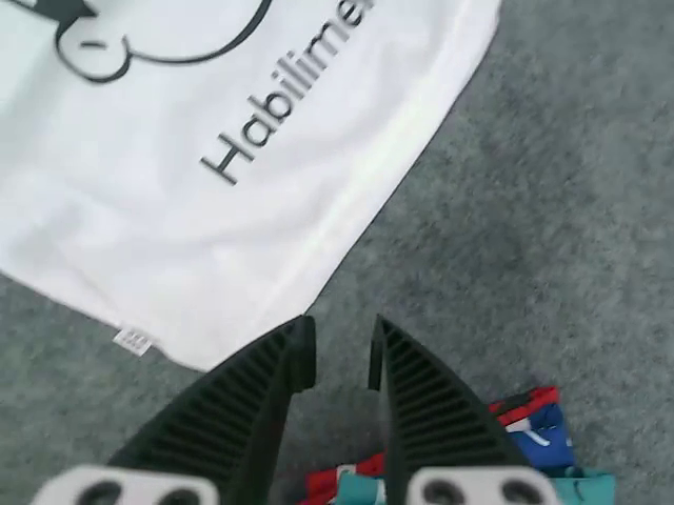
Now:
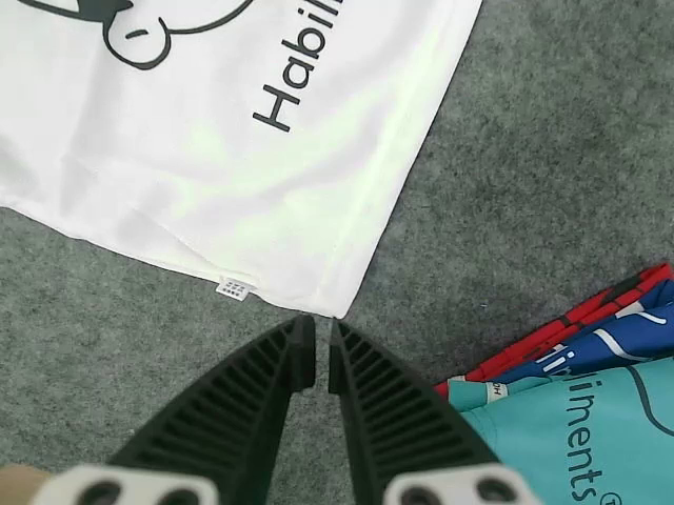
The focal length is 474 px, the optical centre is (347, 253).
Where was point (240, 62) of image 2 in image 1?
[201, 105]
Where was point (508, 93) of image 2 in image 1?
[449, 202]
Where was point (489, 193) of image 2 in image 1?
[415, 289]
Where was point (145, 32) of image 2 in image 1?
[104, 45]
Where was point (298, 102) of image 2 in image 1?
[252, 159]
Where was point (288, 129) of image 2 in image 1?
[234, 183]
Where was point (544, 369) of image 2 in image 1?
hidden
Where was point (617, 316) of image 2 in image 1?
[506, 430]
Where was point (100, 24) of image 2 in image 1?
[55, 24]
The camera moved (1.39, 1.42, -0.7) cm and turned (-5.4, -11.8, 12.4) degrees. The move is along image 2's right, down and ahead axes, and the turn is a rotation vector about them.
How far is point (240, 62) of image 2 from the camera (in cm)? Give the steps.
Match in image 1: (201, 105)
Lens distortion: small
With the camera's turn undone = (201, 105) rotated by (5.4, 11.8, -12.4) degrees = (267, 87)
Disparity in x = 267 - 240 = 27 px
Pixels from centre = 267 - 347 = -80 px
Depth = (focal length * move right - pixels from centre * move ahead) / disparity = (474 * 1.39 - (-80) * (-0.7)) / 27 = (658.86 - 56) / 27 = 602.86 / 27 = 22.3 cm
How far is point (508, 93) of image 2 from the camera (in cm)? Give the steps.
Match in image 1: (449, 202)
Lens distortion: small
With the camera's turn undone = (449, 202) rotated by (5.4, 11.8, -12.4) degrees = (540, 118)
Disparity in x = 540 - 508 = 32 px
Pixels from centre = 540 - 347 = 193 px
Depth = (focal length * move right - pixels from centre * move ahead) / disparity = (474 * 1.39 - 193 * (-0.7)) / 32 = (658.86 - (-135.1)) / 32 = 793.96 / 32 = 24.8 cm
